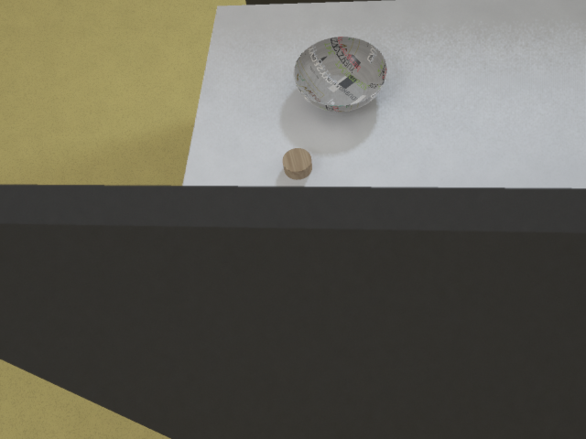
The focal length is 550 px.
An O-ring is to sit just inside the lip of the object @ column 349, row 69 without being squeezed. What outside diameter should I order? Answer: approx. 157 millimetres
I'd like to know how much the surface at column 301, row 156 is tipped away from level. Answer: approx. 0°
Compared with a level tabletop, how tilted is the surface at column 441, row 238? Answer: approx. 90°
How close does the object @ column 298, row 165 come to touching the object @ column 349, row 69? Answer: approx. 78 millimetres
